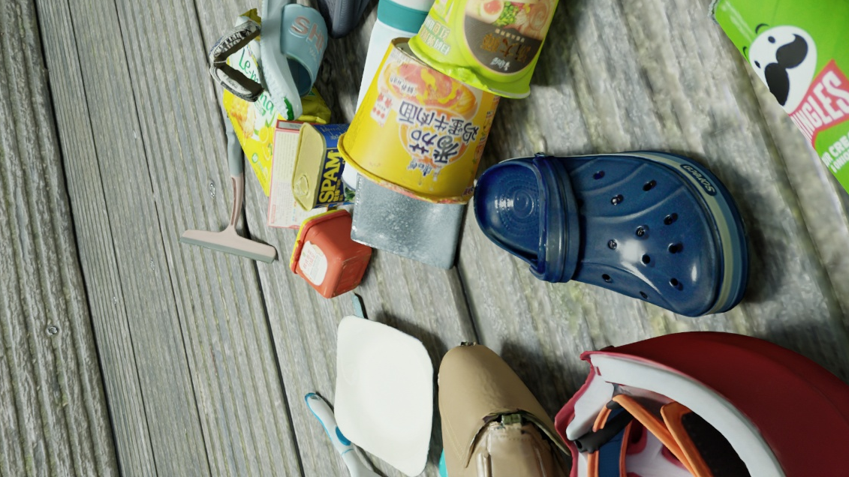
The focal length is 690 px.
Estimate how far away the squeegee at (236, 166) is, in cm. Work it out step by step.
Edges: (225, 115), (225, 252)
True size across the view ≈ 22.9 cm
Size in the image = 252 - 115 = 137 px
Depth = focal length × true size / size in the image = 690 × 22.9 / 137 = 115.3 cm
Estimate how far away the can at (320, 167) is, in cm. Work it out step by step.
Edges: (321, 124), (319, 208)
True size across the view ≈ 9.8 cm
Size in the image = √((321 - 319)² + (208 - 124)²) = 84 px
Depth = focal length × true size / size in the image = 690 × 9.8 / 84 = 80.5 cm
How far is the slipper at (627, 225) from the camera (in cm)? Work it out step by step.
Edges: (476, 185), (748, 253)
True size across the view ≈ 21.2 cm
Size in the image = √((748 - 476)² + (253 - 185)²) = 280 px
Depth = focal length × true size / size in the image = 690 × 21.2 / 280 = 52.2 cm
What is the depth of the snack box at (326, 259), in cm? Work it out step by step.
Edges: (330, 210), (330, 298)
True size across the view ≈ 10.9 cm
Size in the image = 298 - 210 = 88 px
Depth = focal length × true size / size in the image = 690 × 10.9 / 88 = 85.5 cm
